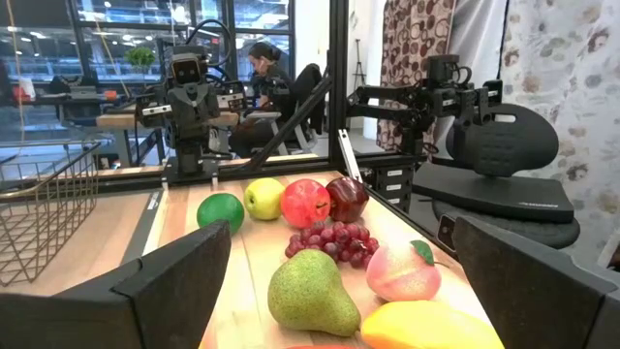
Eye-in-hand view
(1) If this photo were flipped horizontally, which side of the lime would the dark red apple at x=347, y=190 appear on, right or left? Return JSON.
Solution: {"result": "left"}
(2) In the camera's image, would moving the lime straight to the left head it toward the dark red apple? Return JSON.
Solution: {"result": "no"}
